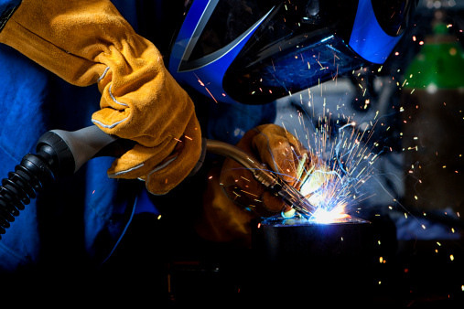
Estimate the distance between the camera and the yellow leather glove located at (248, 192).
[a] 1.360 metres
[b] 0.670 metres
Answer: b
